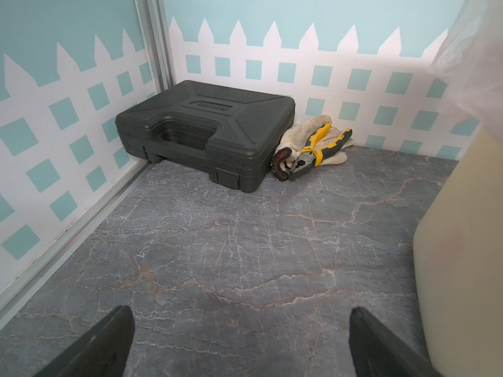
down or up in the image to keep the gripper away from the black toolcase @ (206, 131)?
down

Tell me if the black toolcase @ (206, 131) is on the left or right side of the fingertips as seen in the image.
left

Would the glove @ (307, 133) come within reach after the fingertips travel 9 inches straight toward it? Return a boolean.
false

